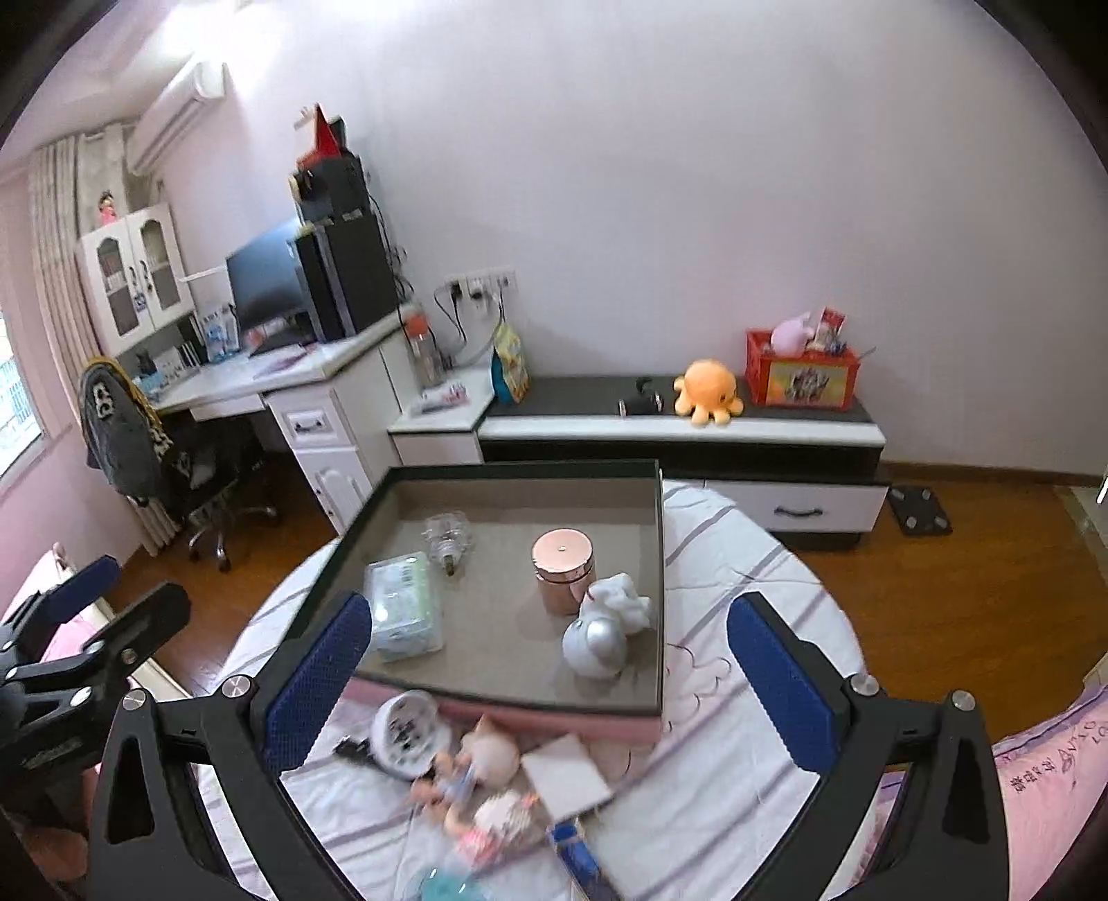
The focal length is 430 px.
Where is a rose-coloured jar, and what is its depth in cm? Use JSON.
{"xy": [563, 561], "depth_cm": 30.5}
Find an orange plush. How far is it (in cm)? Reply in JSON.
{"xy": [706, 386], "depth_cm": 105.0}
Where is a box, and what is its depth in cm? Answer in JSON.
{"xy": [809, 380], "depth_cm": 102.8}
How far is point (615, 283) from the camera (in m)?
1.220
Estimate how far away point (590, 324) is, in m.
1.318
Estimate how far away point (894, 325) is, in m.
1.010
